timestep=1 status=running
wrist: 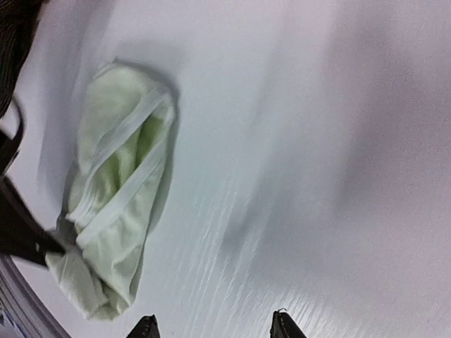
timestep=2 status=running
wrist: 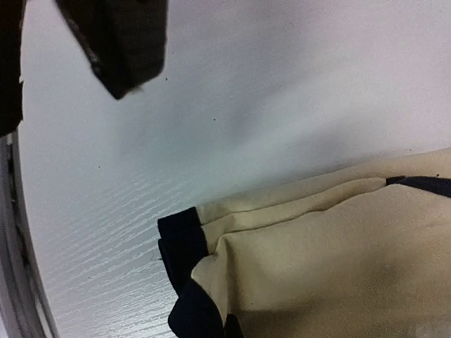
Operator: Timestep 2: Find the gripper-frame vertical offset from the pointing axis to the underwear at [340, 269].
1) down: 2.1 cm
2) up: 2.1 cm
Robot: 2
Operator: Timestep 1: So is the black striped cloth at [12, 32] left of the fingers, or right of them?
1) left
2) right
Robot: 1
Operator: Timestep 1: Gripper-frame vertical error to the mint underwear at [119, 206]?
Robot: up: 1.5 cm
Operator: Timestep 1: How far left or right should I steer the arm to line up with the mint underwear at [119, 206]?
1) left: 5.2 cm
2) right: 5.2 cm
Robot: 1
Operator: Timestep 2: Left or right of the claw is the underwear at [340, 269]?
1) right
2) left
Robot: 1
